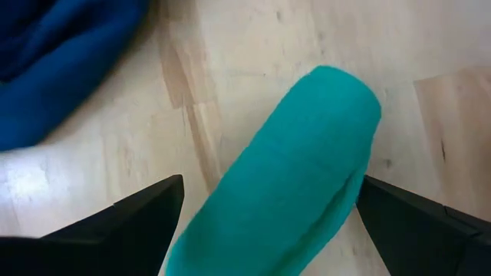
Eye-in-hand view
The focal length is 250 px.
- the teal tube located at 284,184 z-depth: 0.10 m
